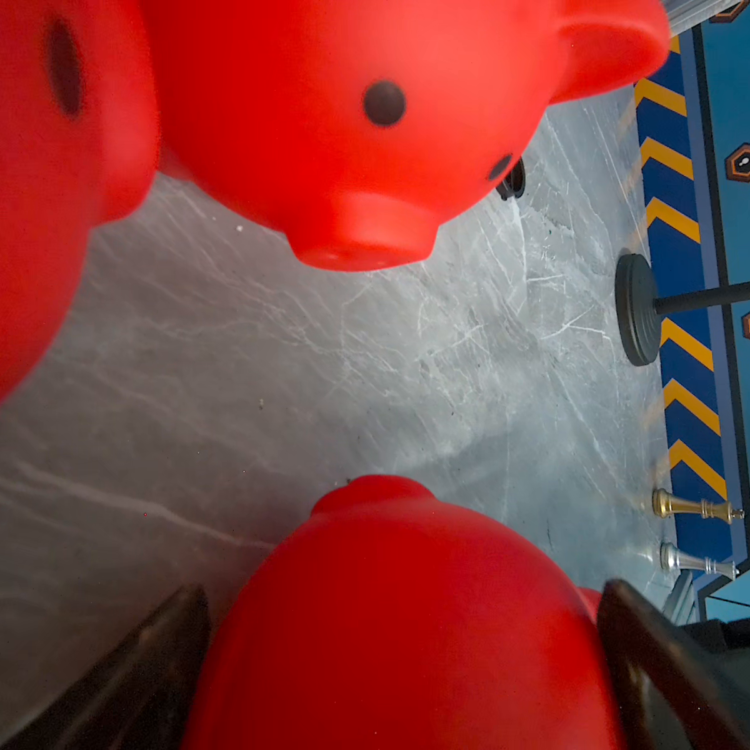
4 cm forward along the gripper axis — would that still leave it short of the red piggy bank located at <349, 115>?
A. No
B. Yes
A
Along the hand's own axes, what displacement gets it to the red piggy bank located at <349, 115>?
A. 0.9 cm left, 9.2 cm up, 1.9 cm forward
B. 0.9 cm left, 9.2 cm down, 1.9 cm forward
A
